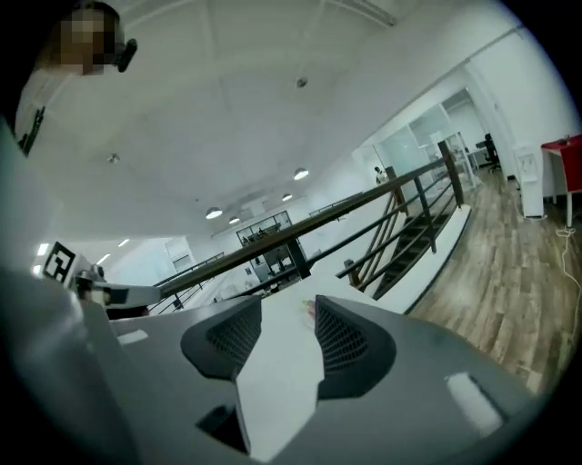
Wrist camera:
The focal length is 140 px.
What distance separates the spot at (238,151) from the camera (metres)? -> 3.52
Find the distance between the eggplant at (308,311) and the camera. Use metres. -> 0.41
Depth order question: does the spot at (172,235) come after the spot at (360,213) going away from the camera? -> yes
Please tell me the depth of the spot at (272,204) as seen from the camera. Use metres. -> 7.27
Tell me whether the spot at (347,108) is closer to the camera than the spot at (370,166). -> yes
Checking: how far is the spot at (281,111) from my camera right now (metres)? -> 2.72
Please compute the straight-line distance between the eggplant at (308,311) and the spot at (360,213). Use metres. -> 2.76
